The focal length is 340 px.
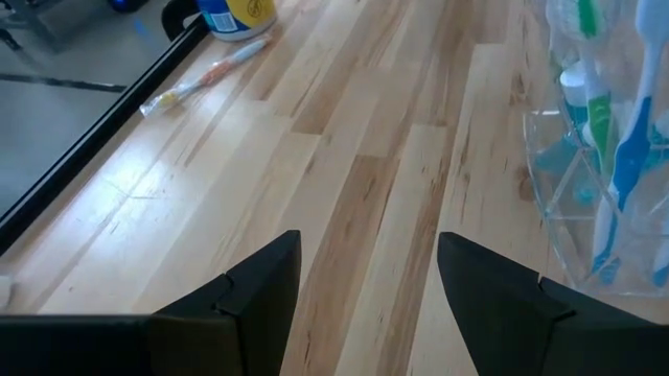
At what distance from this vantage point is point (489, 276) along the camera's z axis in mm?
74

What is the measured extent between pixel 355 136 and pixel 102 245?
0.27m

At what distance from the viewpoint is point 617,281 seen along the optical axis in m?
0.22

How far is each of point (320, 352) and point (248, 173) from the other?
0.19 metres

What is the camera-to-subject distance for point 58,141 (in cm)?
196.9

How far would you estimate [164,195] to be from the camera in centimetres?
34.7

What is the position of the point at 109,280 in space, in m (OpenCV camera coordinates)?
(-0.202, 0.080, 0.298)

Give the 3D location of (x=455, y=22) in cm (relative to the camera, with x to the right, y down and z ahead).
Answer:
(15.4, -21.9, 43.6)

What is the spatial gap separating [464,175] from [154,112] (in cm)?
38.4

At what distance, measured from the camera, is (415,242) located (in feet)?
0.88

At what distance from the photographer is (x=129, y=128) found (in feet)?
1.41

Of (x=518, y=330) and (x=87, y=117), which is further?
(x=87, y=117)

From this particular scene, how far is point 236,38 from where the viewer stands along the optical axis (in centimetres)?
50.0

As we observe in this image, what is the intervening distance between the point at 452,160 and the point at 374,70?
0.17 metres

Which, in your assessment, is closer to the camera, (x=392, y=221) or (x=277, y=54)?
(x=392, y=221)

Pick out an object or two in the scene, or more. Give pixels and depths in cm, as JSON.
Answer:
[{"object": "station", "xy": [601, 157], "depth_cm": 18.6}]

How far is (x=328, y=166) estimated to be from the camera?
331 mm

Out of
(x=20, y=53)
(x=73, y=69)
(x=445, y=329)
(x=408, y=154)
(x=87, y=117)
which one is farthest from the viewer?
(x=20, y=53)
